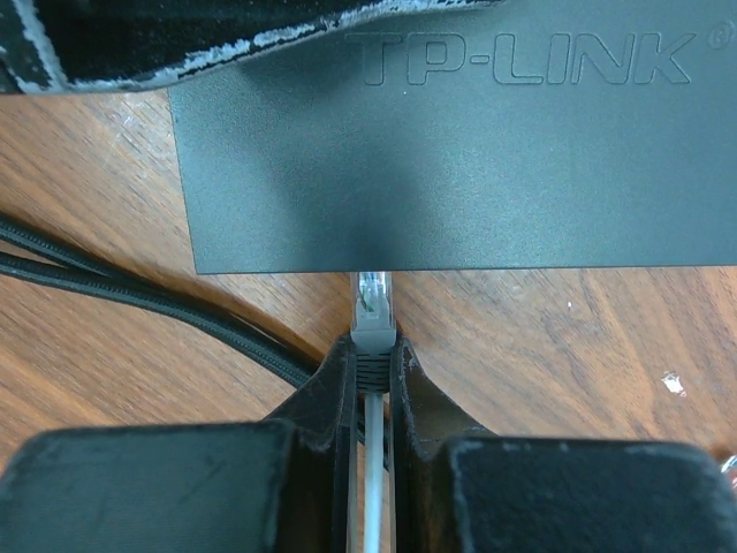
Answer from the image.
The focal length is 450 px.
Has the plug at pixel 371,305 got more than 7.9 inches of space between it and the camera? Return a boolean. false
Distance from the plug at pixel 371,305 to point 454,502? Roughly 3.8 inches.
Between point 111,235 and the flat black TP-LINK box at pixel 460,161, which is nearer the lens? The flat black TP-LINK box at pixel 460,161, I think.
Which has more distance from the camera: point 311,340 or point 344,125? point 311,340
If I'm looking through this camera, how far away is point 29,107? 4.8 inches, roughly.
